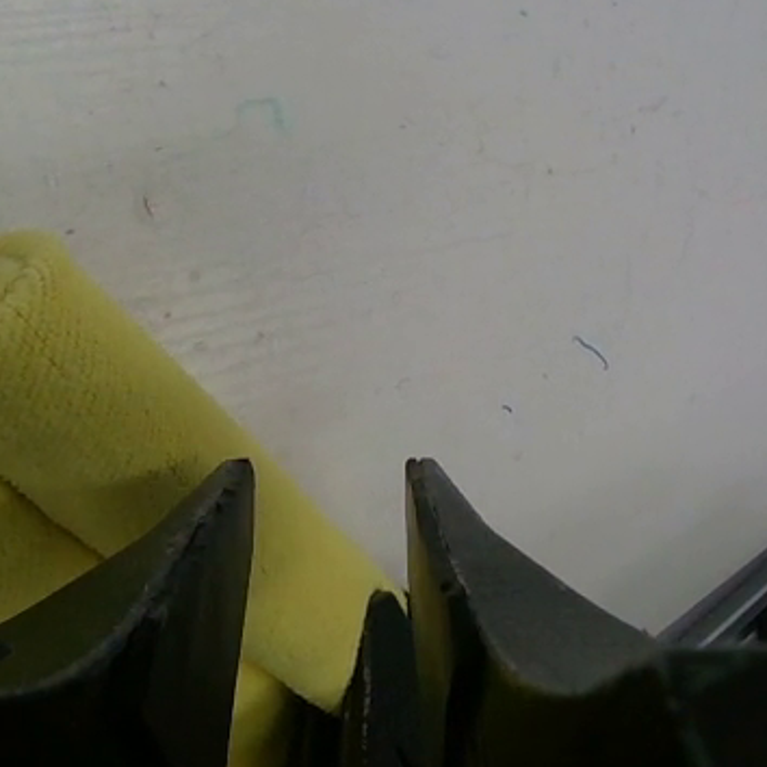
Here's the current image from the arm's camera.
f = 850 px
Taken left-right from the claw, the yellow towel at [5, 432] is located 54 millimeters left.
